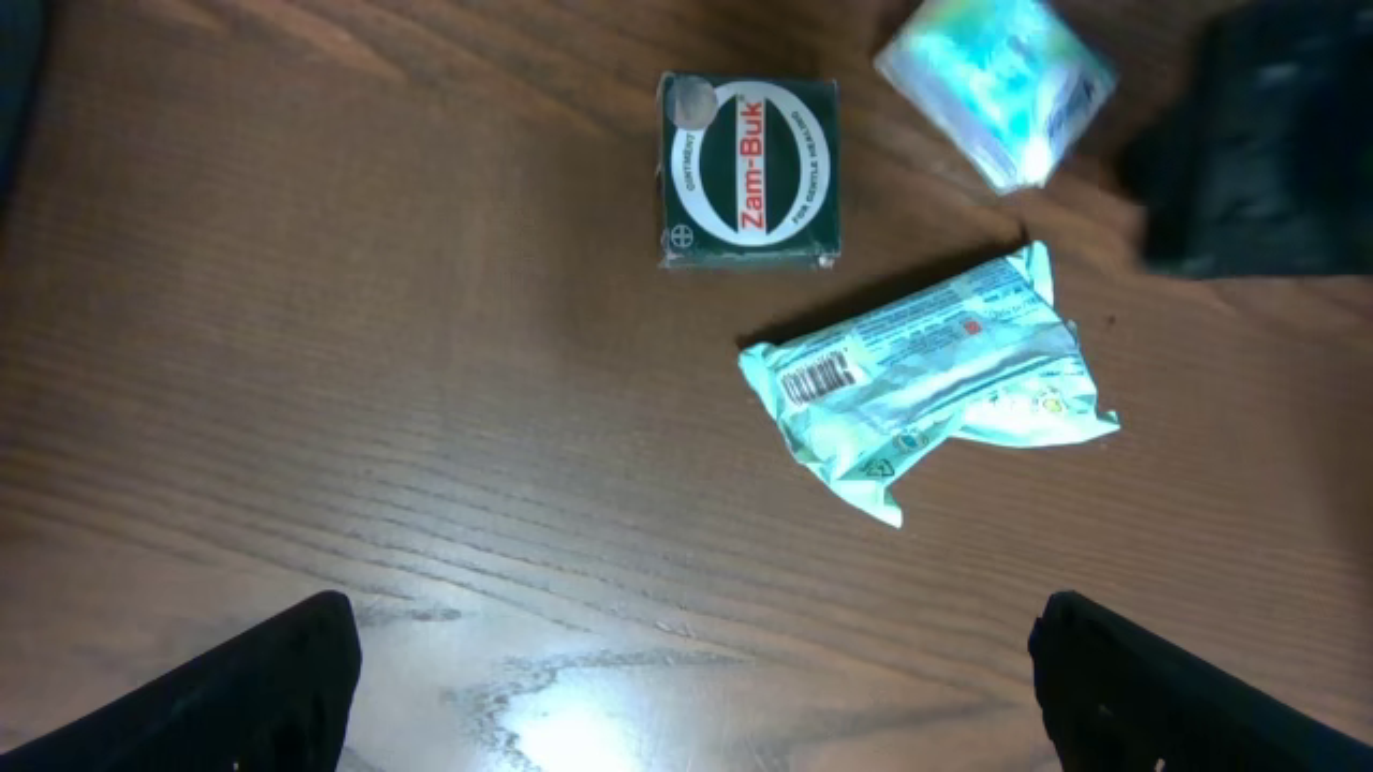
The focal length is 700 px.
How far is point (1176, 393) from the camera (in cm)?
29.1
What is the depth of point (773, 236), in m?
0.240
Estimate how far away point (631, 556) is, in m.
0.262
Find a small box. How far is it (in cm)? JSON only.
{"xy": [751, 127], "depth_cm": 23.8}
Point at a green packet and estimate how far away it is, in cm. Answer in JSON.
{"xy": [951, 365], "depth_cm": 24.0}
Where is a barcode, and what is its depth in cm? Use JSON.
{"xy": [822, 376], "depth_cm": 24.4}
